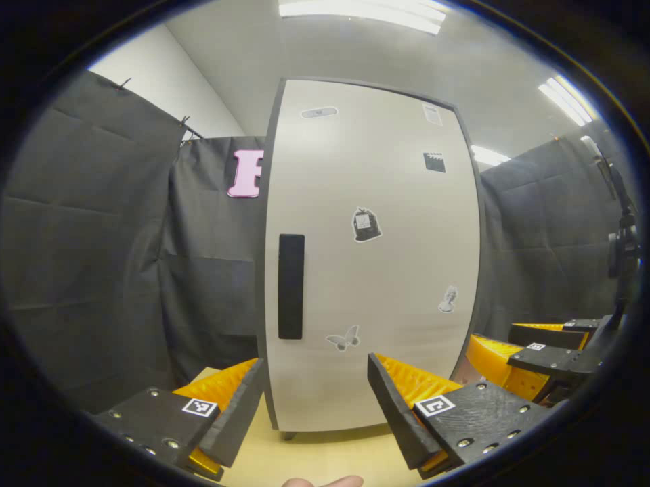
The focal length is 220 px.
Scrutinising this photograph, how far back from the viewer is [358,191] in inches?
10.84

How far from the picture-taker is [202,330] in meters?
0.81

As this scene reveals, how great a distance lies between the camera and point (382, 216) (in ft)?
0.91

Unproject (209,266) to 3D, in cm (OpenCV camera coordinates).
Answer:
(-51.4, 11.7, 86.3)

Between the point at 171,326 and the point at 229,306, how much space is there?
35.1 centimetres

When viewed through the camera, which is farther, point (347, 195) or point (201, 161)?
point (201, 161)

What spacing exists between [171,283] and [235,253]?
361mm

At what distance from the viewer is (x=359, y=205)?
27.4cm

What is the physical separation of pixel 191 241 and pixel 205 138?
0.73m

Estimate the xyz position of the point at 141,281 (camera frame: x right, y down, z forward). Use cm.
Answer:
(-78.9, 18.4, 66.9)

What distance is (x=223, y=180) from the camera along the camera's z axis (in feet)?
3.25

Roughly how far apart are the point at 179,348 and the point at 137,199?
2.731 ft

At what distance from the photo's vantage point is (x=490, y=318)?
2.603 feet

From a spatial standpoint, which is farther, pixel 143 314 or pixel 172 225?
pixel 172 225

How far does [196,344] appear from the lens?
790 millimetres

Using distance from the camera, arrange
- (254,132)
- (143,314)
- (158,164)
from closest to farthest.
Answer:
(143,314), (158,164), (254,132)

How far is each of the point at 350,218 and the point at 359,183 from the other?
0.06 metres

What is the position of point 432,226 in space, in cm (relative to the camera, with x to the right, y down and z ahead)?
(15.5, -2.7, 28.2)

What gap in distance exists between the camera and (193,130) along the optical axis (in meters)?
1.08

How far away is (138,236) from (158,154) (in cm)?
50.0

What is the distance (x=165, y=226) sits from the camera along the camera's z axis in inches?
33.41

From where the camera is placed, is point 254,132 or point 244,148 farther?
point 254,132

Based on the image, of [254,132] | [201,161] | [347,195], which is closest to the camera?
[347,195]
